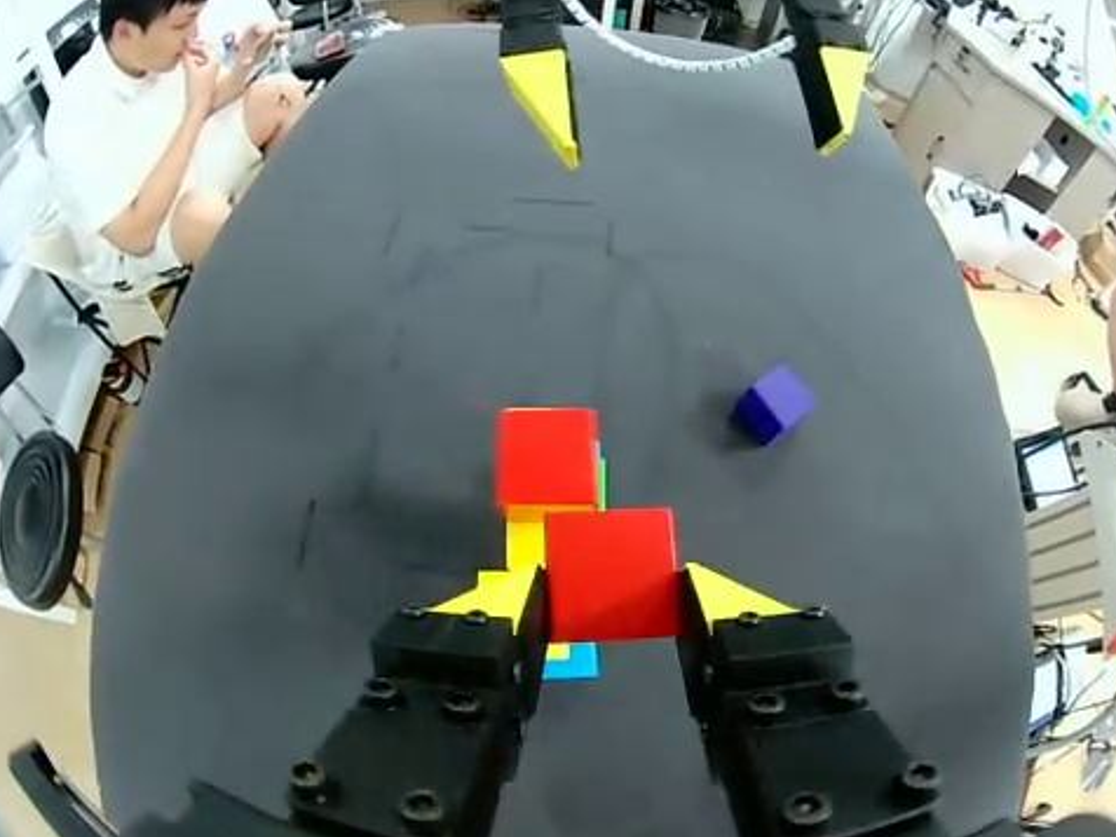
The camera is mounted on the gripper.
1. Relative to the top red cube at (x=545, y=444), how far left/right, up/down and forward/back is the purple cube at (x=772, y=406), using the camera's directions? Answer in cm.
Right by 11.0 cm, up by 0.6 cm and forward by 11.4 cm
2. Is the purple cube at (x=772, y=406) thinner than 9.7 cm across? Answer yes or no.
Yes
